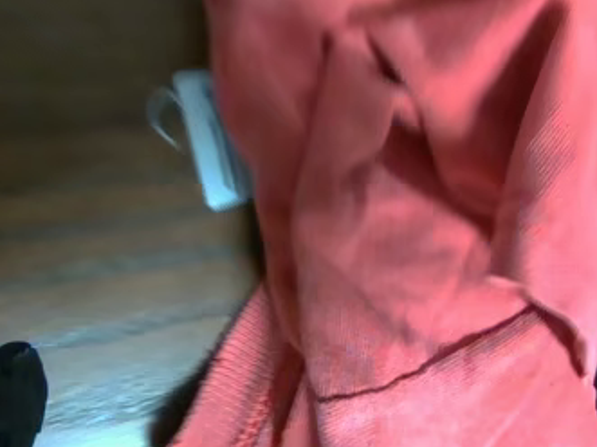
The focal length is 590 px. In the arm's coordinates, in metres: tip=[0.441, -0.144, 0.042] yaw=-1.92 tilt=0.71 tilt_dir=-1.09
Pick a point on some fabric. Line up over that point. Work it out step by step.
Fabric: at (556, 44)
Where the gripper would land: (208, 312)
Error right in the picture ≈ 0.070 m
Error up in the picture ≈ 0.065 m
Picture right, in the arm's axes = (cos(yaw), sin(yaw)) = (cos(-1.92), sin(-1.92)) = (-0.342, -0.940)
Picture up, in the arm's axes = (-sin(yaw), cos(yaw)) = (0.940, -0.342)
Move = error right × picture right + error up × picture up = 0.070 × (-0.342, -0.940) + 0.065 × (0.940, -0.342) = (0.037, -0.088) m
Target = tip + move = (0.441, -0.144) + (0.037, -0.088) = (0.478, -0.232) m
Distance to move = √(0.037² + (-0.088)²) = 0.095 m
Lined up before moving (within 0.02 m)? 0.095 ≥ 0.02, so no
